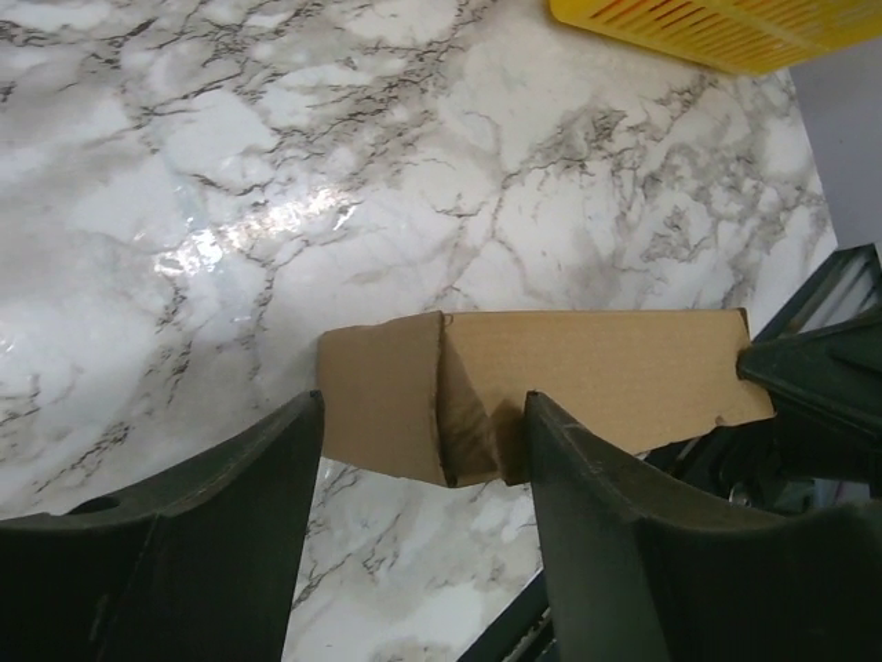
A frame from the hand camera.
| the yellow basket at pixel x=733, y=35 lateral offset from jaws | Right by 8.0 inches. |
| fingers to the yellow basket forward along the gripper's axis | 12.2 inches. |
